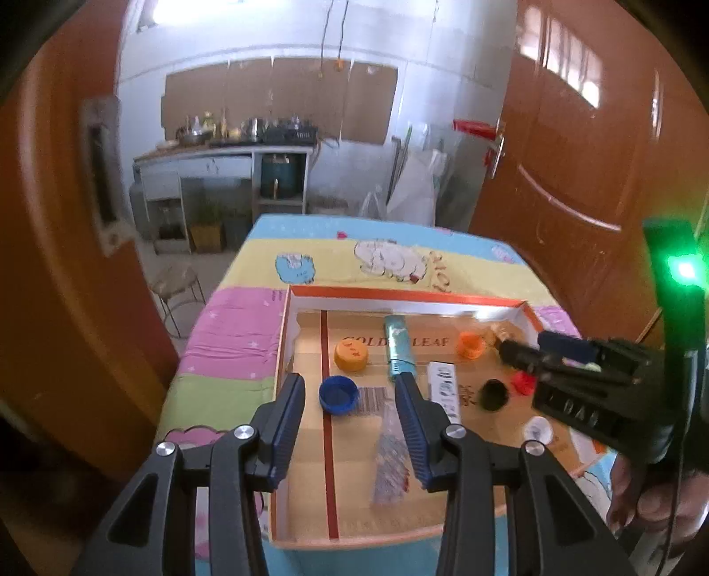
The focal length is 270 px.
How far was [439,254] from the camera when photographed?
1.424 feet

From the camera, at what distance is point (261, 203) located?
1.549m

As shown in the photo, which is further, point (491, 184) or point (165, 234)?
point (165, 234)

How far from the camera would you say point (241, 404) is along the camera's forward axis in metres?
0.194

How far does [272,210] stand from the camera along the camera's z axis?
160.7 cm

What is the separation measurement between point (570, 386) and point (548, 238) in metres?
0.757

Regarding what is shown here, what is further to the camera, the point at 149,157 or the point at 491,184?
the point at 149,157

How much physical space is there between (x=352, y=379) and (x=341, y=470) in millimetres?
70

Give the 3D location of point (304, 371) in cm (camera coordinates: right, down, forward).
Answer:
(-4.1, 5.3, 22.5)

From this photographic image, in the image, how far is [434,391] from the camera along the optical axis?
211mm

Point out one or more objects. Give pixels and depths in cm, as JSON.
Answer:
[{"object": "blue cap", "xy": [338, 395], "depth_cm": 20.2}]

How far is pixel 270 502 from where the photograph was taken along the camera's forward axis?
0.119 m

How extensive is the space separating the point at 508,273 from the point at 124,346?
53.6 centimetres

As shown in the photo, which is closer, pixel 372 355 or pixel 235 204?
pixel 372 355

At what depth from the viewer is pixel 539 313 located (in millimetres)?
352

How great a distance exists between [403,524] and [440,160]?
1.471m

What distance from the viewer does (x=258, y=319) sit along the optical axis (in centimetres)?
26.9

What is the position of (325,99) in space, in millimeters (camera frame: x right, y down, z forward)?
(-184, -1474, 1485)
